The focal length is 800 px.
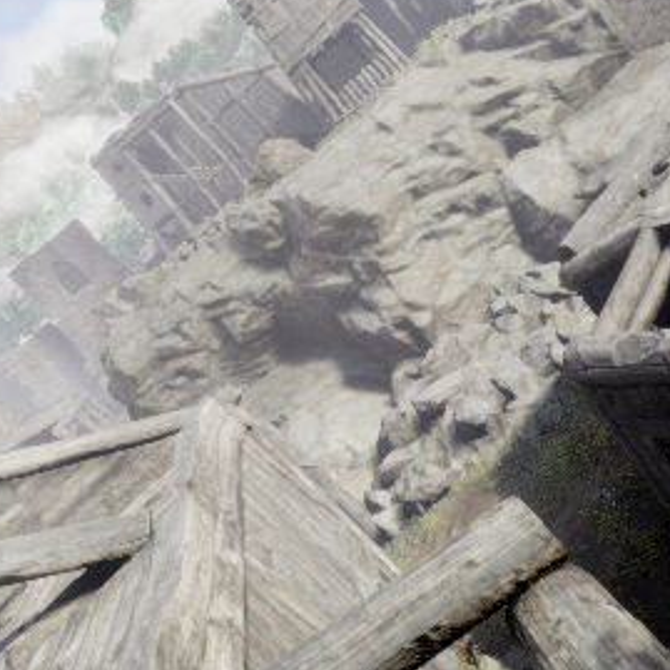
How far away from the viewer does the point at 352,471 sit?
18.8m

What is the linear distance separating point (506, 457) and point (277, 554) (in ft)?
22.6

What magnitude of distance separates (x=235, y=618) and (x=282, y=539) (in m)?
3.50

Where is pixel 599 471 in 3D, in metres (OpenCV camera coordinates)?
(4.17, 2.03, 12.95)

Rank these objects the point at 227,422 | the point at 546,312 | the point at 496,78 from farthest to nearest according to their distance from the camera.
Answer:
1. the point at 496,78
2. the point at 546,312
3. the point at 227,422

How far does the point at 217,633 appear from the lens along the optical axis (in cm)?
686

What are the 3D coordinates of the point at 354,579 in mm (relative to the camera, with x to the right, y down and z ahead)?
(330, 3247, 12168)

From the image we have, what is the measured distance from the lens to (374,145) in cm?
2152

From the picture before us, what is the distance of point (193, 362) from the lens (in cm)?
2342

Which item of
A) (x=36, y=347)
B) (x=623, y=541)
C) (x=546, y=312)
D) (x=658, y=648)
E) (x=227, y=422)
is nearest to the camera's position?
(x=658, y=648)

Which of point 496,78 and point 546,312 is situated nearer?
point 546,312

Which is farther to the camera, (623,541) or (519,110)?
(519,110)

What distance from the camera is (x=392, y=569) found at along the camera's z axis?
1499 centimetres

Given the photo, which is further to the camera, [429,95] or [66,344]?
[66,344]

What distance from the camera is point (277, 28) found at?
2795 cm

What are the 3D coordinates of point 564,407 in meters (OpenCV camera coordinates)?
(4.30, 1.24, 15.21)

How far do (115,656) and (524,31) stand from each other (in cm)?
2004

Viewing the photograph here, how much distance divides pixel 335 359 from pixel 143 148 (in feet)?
110

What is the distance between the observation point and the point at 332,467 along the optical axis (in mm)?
18933

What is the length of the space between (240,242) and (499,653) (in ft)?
48.6

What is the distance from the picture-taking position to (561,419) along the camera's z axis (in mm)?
14980

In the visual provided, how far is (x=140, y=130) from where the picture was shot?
4794cm

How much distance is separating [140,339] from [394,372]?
334 inches
